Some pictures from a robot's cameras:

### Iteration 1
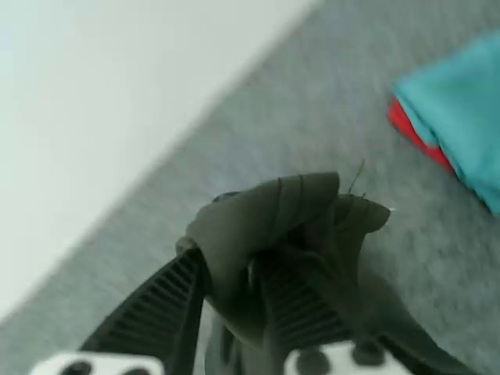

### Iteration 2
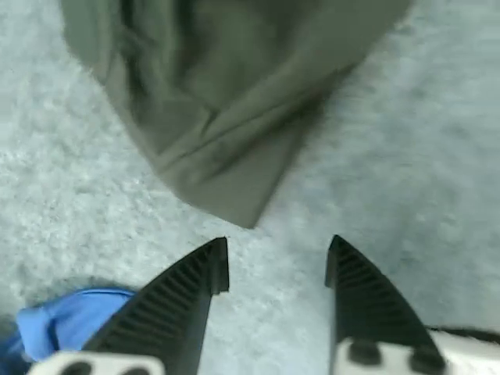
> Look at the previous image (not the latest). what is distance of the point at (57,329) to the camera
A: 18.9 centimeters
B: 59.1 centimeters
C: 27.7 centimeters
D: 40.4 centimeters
D
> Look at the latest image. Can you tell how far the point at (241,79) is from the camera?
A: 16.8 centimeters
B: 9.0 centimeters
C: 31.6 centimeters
A
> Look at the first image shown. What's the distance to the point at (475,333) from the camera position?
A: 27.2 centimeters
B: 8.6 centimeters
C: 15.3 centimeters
A
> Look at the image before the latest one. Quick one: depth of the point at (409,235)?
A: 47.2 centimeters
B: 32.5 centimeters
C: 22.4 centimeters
B
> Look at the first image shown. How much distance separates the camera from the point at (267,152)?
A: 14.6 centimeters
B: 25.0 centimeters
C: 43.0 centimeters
C
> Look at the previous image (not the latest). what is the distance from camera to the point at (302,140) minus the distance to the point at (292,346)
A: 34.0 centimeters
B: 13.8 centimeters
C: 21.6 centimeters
A
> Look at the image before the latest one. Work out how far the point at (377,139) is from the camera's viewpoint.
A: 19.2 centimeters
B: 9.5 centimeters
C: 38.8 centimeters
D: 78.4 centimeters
C
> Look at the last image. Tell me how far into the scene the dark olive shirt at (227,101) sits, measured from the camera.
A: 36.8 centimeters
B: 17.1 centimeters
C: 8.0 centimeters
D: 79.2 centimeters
B
